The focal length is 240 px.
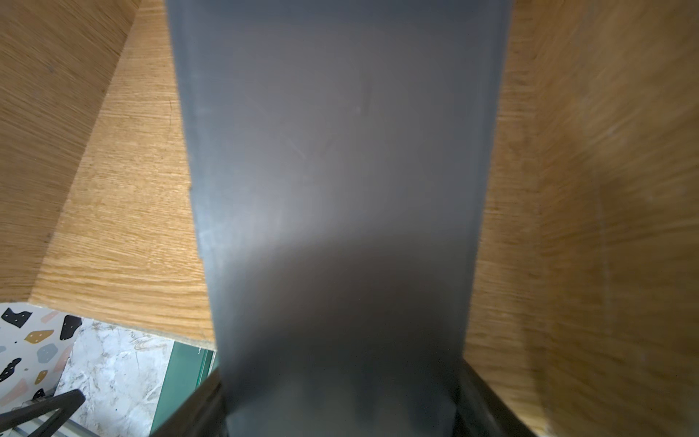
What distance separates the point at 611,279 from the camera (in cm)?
7.5

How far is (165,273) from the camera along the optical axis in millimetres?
147

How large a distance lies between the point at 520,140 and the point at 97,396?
78.1 centimetres

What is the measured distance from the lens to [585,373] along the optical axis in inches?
3.23

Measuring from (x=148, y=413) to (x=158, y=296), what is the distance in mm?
510

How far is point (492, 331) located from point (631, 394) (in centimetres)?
4.2

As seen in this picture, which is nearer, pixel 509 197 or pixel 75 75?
pixel 509 197

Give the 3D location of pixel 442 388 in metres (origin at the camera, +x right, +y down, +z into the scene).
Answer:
(0.027, 0.044, 0.068)

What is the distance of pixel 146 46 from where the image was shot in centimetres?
19.9

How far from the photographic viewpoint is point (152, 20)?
0.674 feet

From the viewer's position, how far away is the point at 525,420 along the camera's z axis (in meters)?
0.098

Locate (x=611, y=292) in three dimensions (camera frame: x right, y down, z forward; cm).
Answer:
(8.2, 2.1, 7.5)

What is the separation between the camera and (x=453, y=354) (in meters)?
0.066

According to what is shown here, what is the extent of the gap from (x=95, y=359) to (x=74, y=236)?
54.7 cm

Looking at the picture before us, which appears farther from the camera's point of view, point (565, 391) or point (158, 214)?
point (158, 214)

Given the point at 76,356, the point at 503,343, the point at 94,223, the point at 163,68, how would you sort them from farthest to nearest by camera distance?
the point at 76,356
the point at 163,68
the point at 94,223
the point at 503,343

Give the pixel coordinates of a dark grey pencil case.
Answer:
(340, 152)

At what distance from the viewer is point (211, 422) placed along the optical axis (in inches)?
2.65
